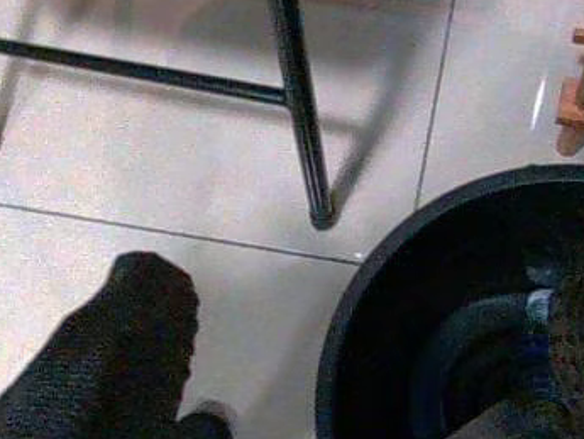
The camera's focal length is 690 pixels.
The distance between the camera and the surface at (574, 409) comes out to 3.5 inches.
Looking through the camera, the surface at (2, 83) is about 30.9 inches away.
In this photo, of the surface at (158, 53) and the surface at (574, 119), the more distant one is the surface at (158, 53).
The surface at (385, 265) sits 15.0 inches from the camera.
